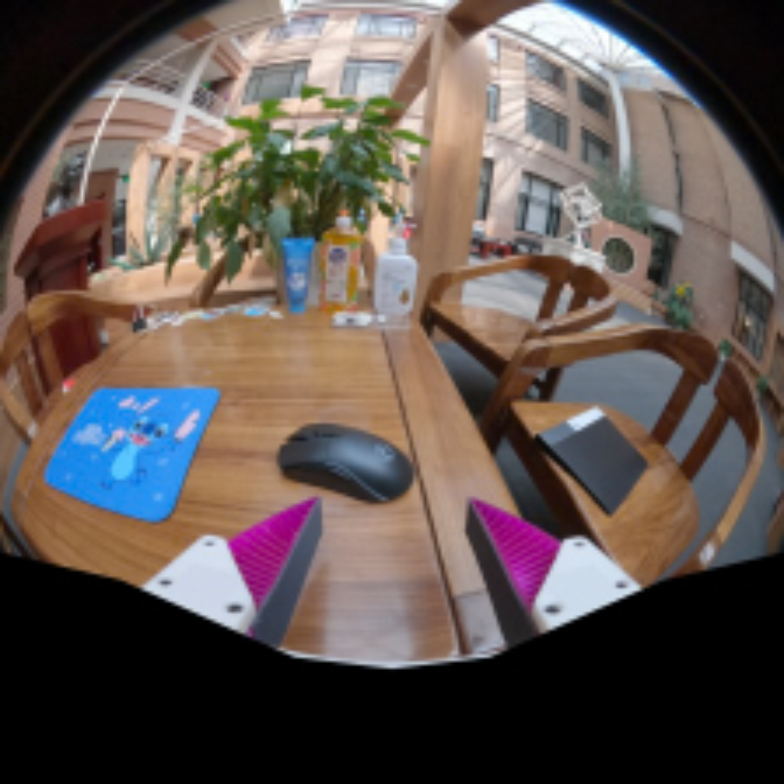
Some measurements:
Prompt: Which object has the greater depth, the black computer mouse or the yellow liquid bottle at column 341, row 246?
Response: the yellow liquid bottle

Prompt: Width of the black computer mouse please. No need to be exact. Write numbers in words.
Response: six centimetres

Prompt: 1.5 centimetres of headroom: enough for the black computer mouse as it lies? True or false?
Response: false

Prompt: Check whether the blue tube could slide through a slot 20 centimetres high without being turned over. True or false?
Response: true

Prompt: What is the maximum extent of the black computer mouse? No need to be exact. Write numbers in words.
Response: eleven centimetres

